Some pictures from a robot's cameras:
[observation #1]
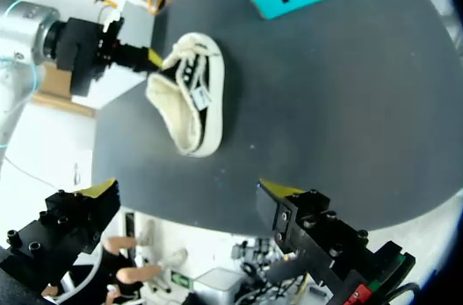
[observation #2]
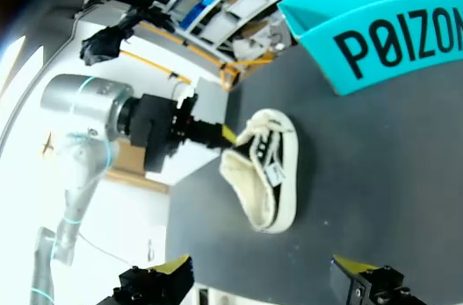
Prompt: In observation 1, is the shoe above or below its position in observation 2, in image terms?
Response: above

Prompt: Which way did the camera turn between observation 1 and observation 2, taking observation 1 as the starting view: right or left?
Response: left

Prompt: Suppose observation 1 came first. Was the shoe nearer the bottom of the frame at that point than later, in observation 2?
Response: no

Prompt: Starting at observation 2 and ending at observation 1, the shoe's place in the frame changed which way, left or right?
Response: left

